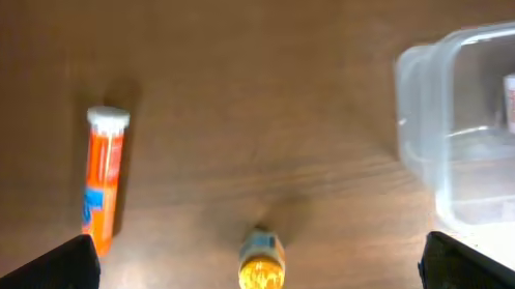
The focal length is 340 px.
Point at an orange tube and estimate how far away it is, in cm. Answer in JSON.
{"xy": [104, 179], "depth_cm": 30.1}
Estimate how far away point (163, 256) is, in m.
0.34
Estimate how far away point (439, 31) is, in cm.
29.1
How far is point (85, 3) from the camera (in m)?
0.29
